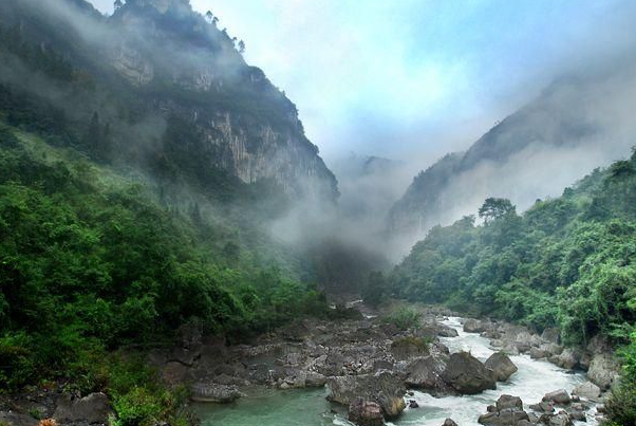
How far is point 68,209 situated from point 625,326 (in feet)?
122

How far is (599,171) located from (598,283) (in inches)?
2422

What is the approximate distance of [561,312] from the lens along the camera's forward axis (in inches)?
1258

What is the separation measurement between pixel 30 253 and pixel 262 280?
3409cm

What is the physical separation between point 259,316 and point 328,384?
51.0 feet

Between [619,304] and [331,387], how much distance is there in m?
19.1

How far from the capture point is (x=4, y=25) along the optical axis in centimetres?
6800

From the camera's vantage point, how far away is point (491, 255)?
197 ft

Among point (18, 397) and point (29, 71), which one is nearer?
point (18, 397)

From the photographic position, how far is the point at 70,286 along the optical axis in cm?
1899

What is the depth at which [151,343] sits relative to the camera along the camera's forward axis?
2233 centimetres

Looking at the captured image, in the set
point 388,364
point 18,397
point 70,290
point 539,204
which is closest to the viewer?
point 18,397

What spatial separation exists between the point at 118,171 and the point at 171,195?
12.2 m

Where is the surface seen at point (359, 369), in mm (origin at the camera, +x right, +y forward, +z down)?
(2753, 24801, 10463)

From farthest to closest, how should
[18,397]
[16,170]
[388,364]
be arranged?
[16,170]
[388,364]
[18,397]

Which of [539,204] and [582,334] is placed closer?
[582,334]

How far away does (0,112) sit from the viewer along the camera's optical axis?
154 feet

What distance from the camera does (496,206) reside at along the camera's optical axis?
76.2 m

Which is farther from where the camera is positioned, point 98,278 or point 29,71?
point 29,71

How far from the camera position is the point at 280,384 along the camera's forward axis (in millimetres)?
22439

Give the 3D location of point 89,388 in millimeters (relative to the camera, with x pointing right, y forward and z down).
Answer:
(-6866, 11109, 5276)

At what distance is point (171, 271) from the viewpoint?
25850mm

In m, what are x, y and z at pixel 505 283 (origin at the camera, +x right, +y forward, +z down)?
(25.30, 50.77, 9.67)
